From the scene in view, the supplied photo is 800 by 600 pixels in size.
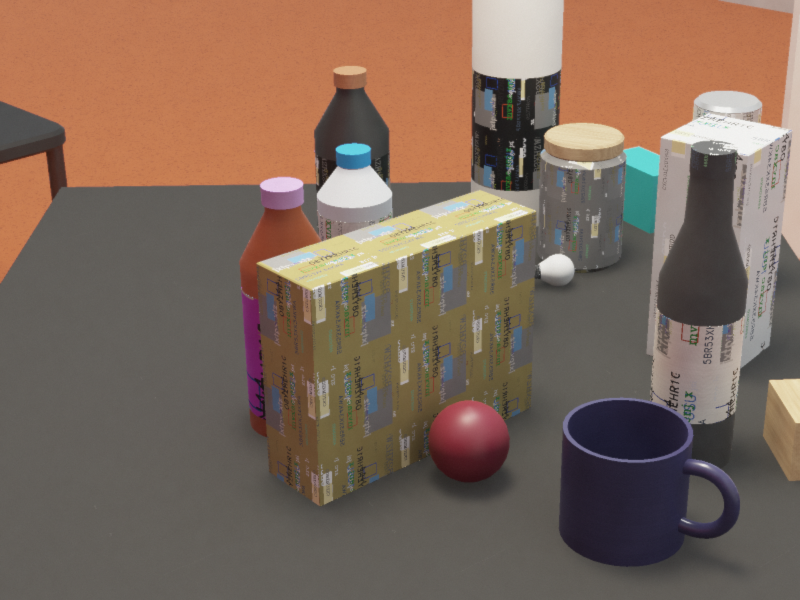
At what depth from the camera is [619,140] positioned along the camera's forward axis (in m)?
1.273

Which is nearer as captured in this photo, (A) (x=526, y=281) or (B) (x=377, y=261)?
(B) (x=377, y=261)

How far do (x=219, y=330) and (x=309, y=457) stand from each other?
0.288 meters

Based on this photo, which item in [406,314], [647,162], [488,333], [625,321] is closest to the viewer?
[406,314]

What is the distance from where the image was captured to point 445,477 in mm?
990

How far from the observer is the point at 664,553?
2.935ft

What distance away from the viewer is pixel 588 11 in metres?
4.895

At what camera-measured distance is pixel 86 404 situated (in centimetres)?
109.4

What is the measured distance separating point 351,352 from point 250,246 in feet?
0.408

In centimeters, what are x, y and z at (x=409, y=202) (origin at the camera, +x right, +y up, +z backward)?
(1.0, 10.3, -148.5)

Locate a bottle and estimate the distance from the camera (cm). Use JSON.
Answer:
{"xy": [703, 308], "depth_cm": 93.7}

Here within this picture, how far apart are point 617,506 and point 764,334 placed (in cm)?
33.9

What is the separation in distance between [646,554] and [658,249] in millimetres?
307

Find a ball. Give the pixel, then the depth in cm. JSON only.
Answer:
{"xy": [468, 441], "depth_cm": 95.1}

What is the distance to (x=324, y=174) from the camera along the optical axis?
1284mm

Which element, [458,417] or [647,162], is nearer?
[458,417]

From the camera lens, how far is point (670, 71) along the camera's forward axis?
13.744ft

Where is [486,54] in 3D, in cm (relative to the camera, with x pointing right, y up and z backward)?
(8.3, 23.6, -135.2)

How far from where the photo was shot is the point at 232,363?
45.41 inches
